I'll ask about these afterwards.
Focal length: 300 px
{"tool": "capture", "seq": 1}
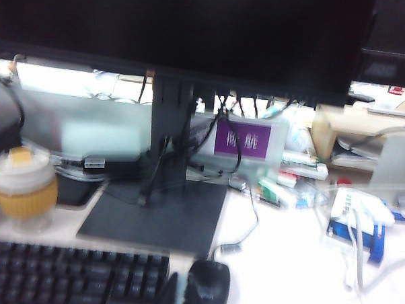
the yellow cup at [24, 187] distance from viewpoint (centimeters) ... 46.7
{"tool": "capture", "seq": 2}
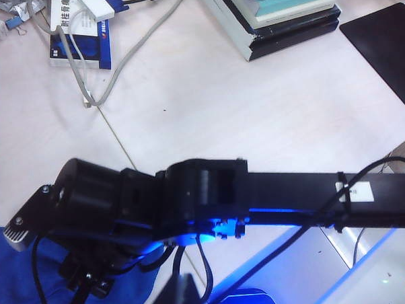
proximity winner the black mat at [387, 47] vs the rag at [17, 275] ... rag
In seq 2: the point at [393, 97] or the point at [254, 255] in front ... point at [254, 255]
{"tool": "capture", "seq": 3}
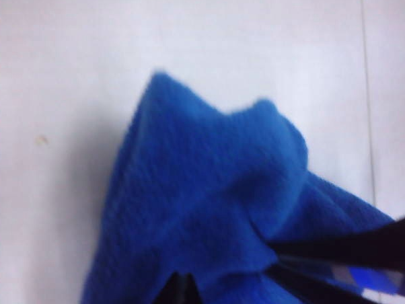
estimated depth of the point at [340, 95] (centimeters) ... 22.5
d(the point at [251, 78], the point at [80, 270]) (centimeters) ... 12.9
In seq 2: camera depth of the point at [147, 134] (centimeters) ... 52.5
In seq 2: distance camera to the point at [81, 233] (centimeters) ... 23.3
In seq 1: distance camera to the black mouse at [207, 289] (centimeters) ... 40.5
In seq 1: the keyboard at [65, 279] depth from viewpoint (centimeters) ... 40.0
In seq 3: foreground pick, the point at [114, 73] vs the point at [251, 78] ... point at [114, 73]
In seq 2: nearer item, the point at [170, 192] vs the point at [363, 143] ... point at [170, 192]
